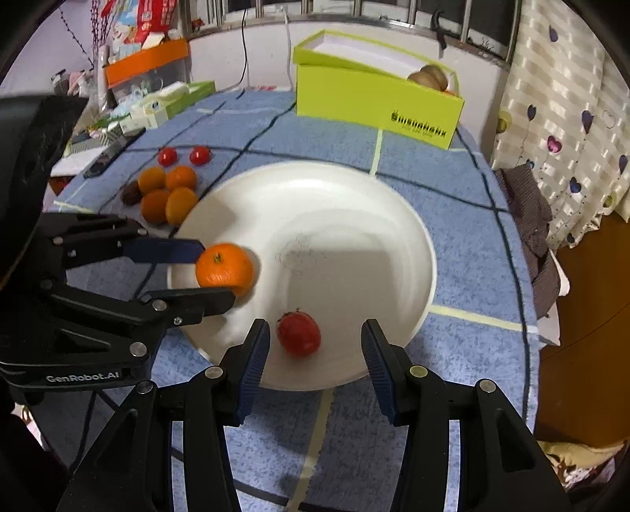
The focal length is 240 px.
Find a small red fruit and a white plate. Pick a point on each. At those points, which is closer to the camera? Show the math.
Small red fruit: at (298, 331), depth: about 12.9 cm
White plate: at (338, 247), depth: about 19.0 cm
Comparison: 12.9 < 19.0
Closer: small red fruit
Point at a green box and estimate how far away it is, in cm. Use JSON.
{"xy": [338, 88], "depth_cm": 30.7}
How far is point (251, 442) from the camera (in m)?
0.111
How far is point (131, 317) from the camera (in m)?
0.078
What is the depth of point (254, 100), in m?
0.418
